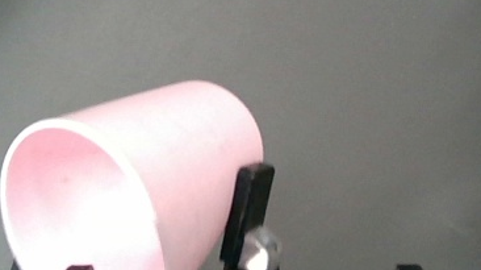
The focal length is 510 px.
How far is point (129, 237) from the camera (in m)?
0.208
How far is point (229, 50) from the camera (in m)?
0.680
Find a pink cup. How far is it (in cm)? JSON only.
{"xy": [117, 186], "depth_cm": 21.2}
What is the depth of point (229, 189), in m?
0.197
